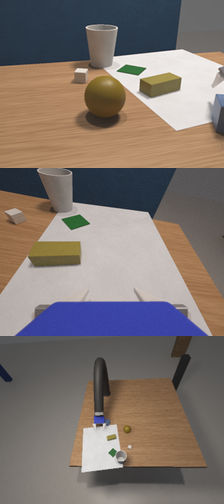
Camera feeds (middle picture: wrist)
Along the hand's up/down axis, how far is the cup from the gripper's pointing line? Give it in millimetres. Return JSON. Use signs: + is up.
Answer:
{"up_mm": 210}
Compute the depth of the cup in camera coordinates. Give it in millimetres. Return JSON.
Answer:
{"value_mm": 251}
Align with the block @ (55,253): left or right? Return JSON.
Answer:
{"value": "left"}
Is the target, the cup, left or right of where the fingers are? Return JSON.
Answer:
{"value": "left"}
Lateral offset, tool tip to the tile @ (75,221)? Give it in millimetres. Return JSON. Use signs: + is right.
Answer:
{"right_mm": -98}
